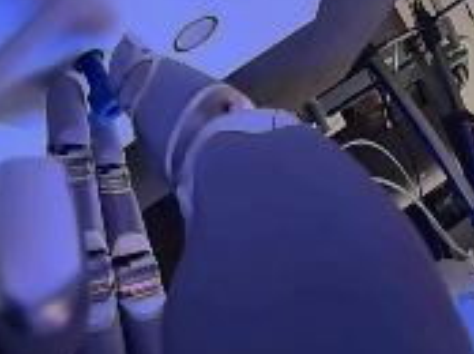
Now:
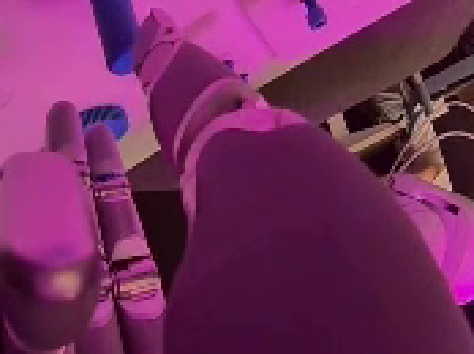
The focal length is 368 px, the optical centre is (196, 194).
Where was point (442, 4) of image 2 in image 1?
[334, 29]
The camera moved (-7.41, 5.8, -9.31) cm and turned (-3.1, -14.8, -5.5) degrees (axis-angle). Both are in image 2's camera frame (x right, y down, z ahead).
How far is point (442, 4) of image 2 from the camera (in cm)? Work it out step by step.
Same point in image 1: (334, 29)
Lens distortion: too large to triangulate
Estimated depth ≈ 35.1 cm
